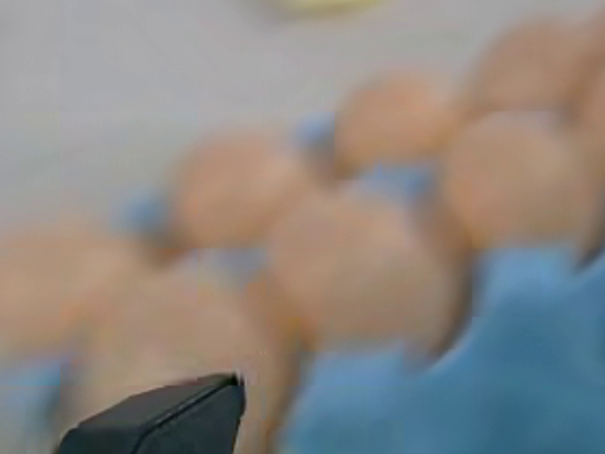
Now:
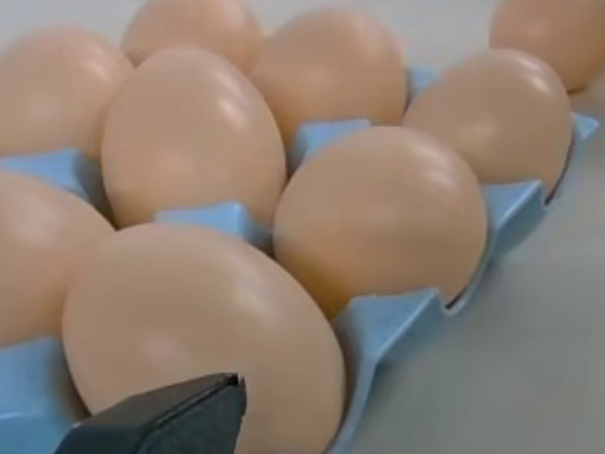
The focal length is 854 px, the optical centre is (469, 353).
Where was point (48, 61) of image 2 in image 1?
[540, 41]
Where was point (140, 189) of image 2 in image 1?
out of view
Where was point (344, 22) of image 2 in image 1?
out of view
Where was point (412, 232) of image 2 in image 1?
out of view
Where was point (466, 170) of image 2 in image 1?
out of view
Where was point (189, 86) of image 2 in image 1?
out of view
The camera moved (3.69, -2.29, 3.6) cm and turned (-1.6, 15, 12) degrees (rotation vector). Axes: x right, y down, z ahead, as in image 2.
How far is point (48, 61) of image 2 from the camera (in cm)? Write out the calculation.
Match in image 1: (540, 41)
Lens distortion: small
With the camera's turn undone = (540, 41) rotated by (1.6, -15, -12) degrees = (244, 22)
Parallax in x = 244 - 48 = 196 px
Pixels from centre = 244 - 469 = -225 px
Depth = (focal length * move right - pixels from centre * move ahead) / parallax = (854 * 3.69 - (-225) * 3.6) / 196 = (3151.26 - (-810)) / 196 = 3961.26 / 196 = 20.2 cm
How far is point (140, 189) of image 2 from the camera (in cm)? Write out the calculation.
Match in image 1: out of view, so can't triangulate
Depth by eye ≈ 17.9 cm
